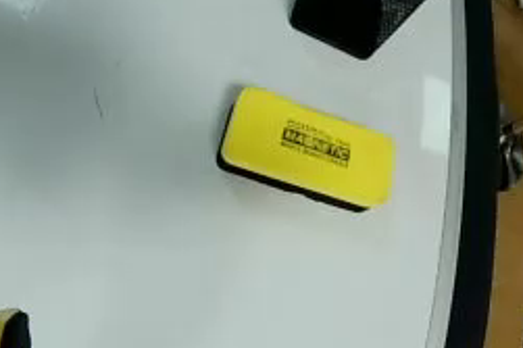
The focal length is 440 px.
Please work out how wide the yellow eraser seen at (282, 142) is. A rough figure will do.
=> 53 mm.
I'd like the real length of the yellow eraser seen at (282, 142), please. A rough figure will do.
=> 110 mm.
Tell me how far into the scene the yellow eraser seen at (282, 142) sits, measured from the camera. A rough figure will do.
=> 267 mm.
